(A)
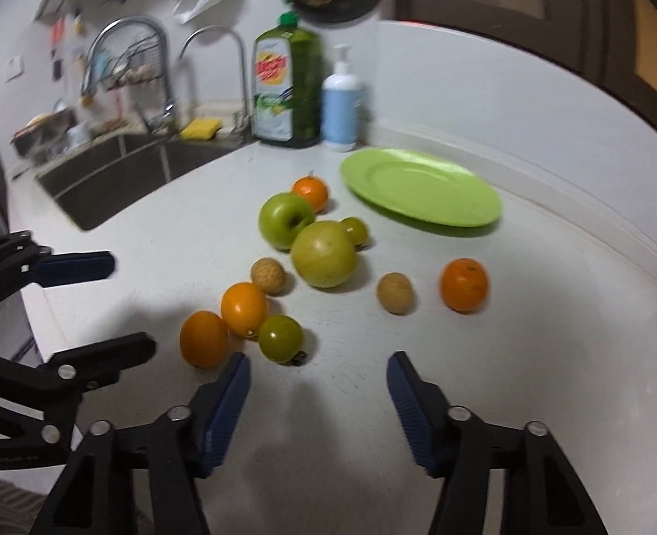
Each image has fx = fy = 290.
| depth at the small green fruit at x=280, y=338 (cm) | 16.1 |
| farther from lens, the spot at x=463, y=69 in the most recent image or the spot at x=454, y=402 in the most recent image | spot at x=463, y=69 in the most recent image |
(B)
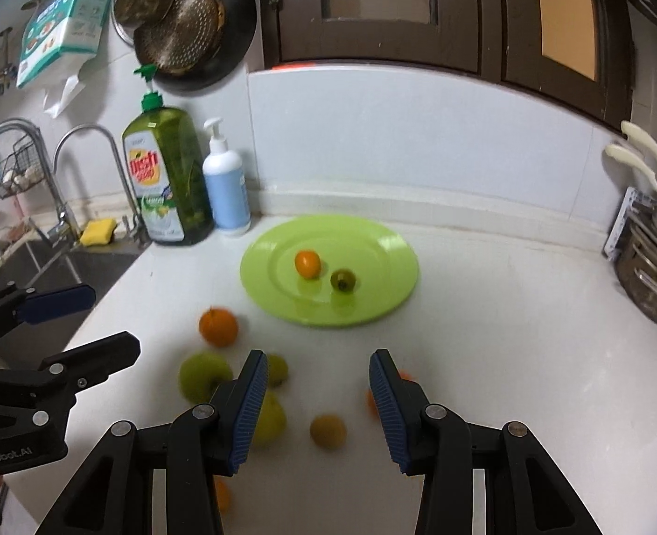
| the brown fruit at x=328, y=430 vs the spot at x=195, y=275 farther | spot at x=195, y=275 |
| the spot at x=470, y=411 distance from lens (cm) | 21.3 |
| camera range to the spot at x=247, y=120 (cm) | 41.2 |
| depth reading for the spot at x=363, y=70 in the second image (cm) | 34.4 |
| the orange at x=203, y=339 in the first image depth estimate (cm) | 15.2 |
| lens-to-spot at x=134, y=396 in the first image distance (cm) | 14.1 |
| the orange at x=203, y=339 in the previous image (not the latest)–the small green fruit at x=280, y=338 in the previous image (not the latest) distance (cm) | 4.6 |
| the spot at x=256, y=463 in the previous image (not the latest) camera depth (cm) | 12.4 |
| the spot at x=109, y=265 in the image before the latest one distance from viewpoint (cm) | 13.5 |
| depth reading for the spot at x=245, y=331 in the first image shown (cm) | 17.0 |
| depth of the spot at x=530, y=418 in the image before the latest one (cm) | 14.2 |
